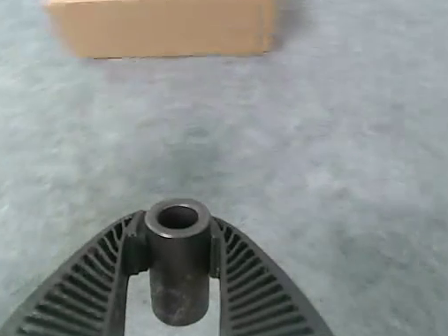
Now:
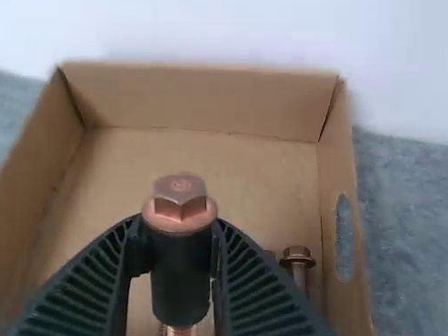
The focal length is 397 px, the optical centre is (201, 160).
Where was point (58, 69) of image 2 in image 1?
out of view
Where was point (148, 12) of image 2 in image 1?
out of view
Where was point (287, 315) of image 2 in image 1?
on the gripper
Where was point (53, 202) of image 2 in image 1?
out of view
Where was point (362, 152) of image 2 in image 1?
out of view
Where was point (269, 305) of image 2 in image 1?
on the gripper
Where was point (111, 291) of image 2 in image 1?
on the gripper
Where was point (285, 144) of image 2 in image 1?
out of view
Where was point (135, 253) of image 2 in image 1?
on the gripper
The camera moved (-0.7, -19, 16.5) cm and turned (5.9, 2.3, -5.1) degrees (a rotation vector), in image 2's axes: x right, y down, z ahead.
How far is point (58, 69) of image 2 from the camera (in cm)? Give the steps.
In image 1: out of view, so can't triangulate
Estimated depth ~ 27.4 cm
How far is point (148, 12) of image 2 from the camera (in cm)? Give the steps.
In image 1: out of view, so can't triangulate
Estimated depth ~ 28.6 cm
